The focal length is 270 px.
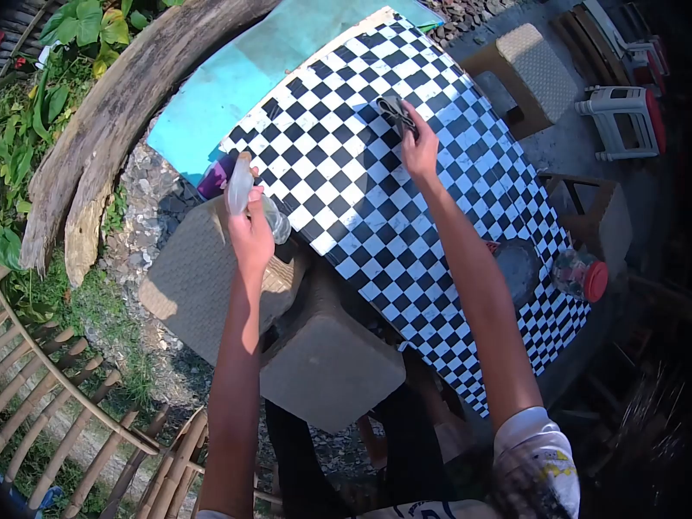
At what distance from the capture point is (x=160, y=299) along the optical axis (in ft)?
1.539

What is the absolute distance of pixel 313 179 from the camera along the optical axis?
0.540m

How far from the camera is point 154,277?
455 millimetres

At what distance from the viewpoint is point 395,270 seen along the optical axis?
1.978 feet

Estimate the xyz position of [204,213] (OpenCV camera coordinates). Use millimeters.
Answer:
(-268, -86, 450)

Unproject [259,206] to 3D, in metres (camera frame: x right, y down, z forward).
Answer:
(-0.121, -0.075, 0.355)

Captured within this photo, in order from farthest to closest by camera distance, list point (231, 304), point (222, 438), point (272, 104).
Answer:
point (272, 104), point (231, 304), point (222, 438)

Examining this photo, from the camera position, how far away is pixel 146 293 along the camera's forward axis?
1.495 feet

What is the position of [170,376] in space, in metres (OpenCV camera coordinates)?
(-0.889, 0.609, 1.045)

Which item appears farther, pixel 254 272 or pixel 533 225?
pixel 533 225

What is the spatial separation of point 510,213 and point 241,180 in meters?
0.643

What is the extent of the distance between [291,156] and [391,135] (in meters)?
0.226

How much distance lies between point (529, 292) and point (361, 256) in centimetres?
39.5

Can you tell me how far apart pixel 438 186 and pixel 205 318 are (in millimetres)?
522

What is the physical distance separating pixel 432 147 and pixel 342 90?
0.829ft

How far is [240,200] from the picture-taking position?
1.090 ft

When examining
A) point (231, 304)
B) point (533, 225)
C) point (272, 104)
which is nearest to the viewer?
point (231, 304)

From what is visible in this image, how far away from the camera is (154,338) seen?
97.8cm

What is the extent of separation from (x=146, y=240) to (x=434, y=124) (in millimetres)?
1089

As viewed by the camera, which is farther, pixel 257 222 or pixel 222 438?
pixel 257 222

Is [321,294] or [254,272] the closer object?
[254,272]

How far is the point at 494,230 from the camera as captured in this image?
0.608 m

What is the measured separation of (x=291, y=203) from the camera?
0.551 meters
